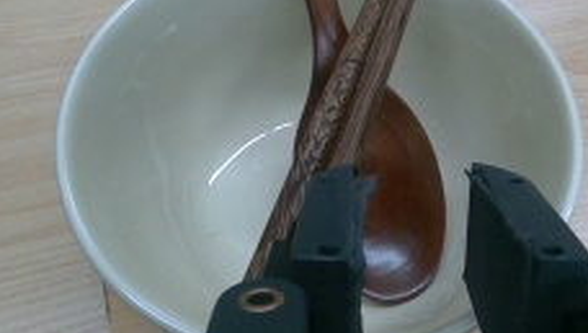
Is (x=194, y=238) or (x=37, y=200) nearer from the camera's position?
(x=194, y=238)

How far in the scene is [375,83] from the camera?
0.131m

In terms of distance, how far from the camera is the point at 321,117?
0.124 m

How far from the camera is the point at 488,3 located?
0.493 feet

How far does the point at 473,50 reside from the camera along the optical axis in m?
0.159

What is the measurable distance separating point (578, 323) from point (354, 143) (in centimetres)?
6.3

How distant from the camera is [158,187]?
162mm

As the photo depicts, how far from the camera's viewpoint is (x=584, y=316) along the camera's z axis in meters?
0.068

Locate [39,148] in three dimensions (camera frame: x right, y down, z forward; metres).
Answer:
(-0.090, -0.006, 0.212)

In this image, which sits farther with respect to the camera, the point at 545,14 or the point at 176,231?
the point at 545,14

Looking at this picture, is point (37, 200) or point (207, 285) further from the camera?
point (37, 200)

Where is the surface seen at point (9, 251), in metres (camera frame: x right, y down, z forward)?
(-0.091, 0.028, 0.191)

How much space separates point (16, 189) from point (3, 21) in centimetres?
8.2

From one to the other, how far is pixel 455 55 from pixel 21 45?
0.173 metres

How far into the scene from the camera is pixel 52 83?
22.7 cm

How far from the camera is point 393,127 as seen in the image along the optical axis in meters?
0.164

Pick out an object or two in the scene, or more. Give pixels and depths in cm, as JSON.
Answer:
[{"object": "cream ceramic bowl", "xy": [145, 117], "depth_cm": 15.8}, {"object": "dark wooden spoon", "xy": [395, 192], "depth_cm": 16.2}]

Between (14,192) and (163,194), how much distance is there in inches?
2.77
